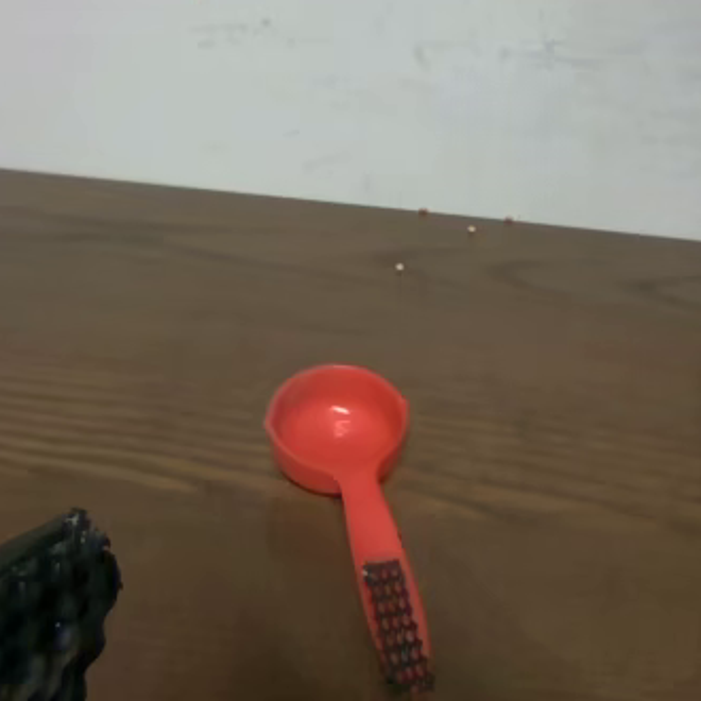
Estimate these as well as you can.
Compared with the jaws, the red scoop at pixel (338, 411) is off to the left.
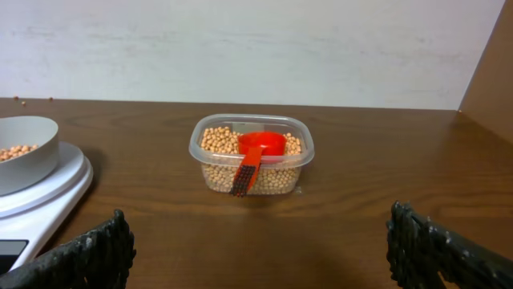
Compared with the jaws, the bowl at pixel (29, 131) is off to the left.
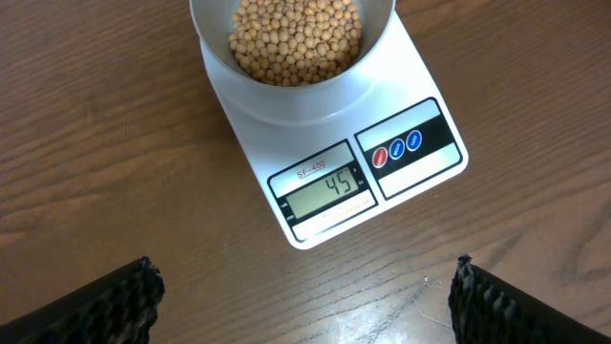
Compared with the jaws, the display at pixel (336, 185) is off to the right.
